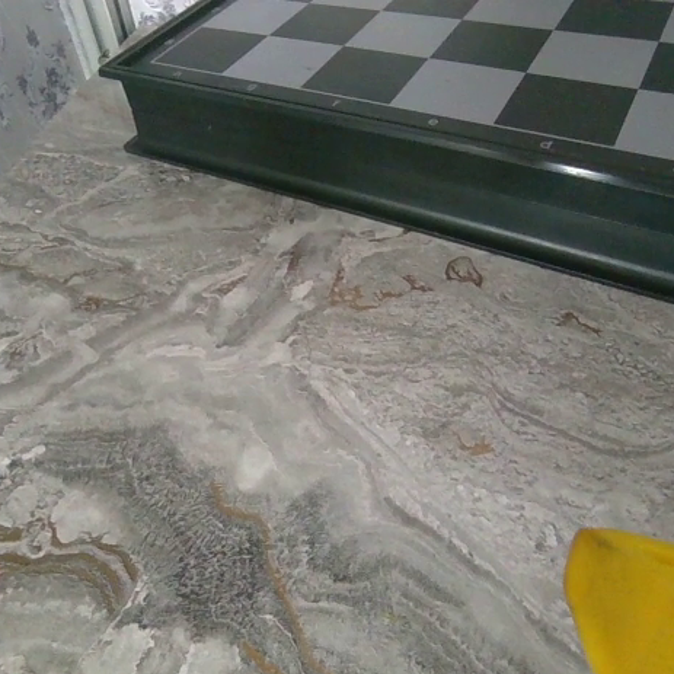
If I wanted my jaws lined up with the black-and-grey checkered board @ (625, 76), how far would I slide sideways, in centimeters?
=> Best guess: 13.1 cm to the right.
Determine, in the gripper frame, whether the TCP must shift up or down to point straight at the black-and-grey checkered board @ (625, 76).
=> It's up in the gripper's frame.
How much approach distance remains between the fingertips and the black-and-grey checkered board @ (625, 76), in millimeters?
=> 168 mm in the pointing direction.
